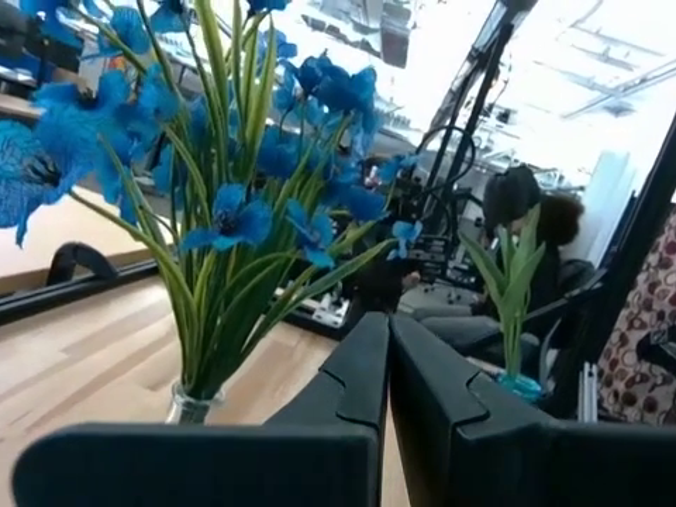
### Estimate the distance that separates pixel x=269, y=400 and pixel x=234, y=203.
[a] 0.391 metres [b] 0.747 metres [c] 0.205 metres [d] 1.428 metres
[a] 0.391 metres

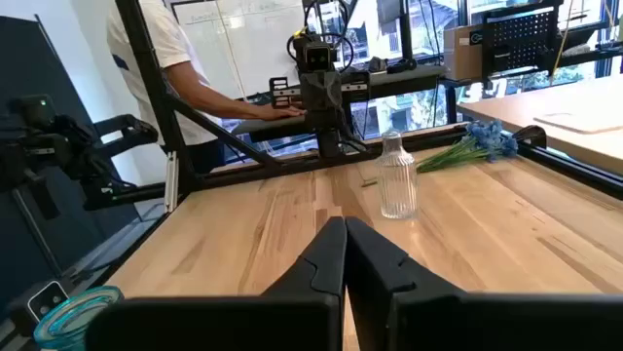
### Estimate the distance that separates pixel x=371, y=252 and pixel x=69, y=22.
[a] 7.277 metres [b] 3.693 metres [c] 5.184 metres
[b] 3.693 metres

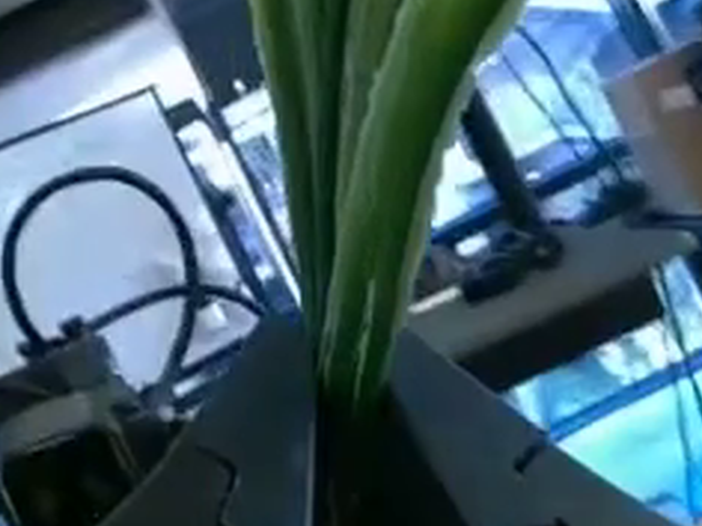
### Estimate the distance that separates pixel x=209, y=52 and pixel x=679, y=117.
[a] 1.640 metres [b] 2.587 metres [c] 4.081 metres
[a] 1.640 metres

